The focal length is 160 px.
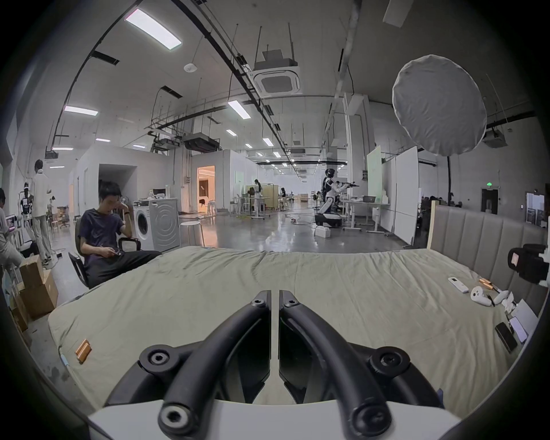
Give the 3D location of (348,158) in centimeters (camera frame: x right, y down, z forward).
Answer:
(281.0, -241.1, 560.1)

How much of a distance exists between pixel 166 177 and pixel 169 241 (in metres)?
5.985

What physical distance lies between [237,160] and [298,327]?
7.800m

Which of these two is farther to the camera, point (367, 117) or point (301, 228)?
point (367, 117)

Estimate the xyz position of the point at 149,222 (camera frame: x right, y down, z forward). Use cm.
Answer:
(-181.4, 2.8, 191.8)

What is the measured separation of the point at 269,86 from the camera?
2.699 m

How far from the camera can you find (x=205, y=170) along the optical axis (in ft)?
23.494

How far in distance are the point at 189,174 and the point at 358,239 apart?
24.540 ft

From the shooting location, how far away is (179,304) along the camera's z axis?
47.7 centimetres

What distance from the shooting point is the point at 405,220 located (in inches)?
97.63

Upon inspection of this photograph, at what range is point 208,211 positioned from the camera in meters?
6.359

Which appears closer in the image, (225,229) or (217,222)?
(225,229)

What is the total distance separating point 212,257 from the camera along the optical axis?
0.951 metres

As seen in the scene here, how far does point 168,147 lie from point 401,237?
893.7 centimetres

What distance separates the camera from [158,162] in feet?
19.251

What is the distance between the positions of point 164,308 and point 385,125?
8.178 meters

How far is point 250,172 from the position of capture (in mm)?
7648

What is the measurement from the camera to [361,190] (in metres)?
5.196

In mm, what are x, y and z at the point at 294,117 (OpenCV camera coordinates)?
(883, -4629, 6354)

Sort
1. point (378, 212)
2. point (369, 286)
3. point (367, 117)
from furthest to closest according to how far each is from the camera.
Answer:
point (367, 117) → point (378, 212) → point (369, 286)

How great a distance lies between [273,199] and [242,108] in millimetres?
4006

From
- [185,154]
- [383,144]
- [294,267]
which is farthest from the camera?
[185,154]

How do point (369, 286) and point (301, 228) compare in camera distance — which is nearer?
point (369, 286)
